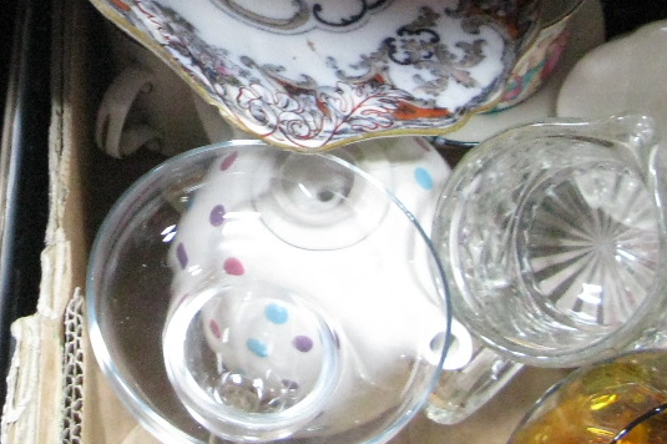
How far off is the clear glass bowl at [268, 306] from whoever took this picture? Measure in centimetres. approximately 79.7 cm
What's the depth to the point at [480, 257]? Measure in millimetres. approximately 795 mm
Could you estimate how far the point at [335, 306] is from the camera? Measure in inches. approximately 31.1 in
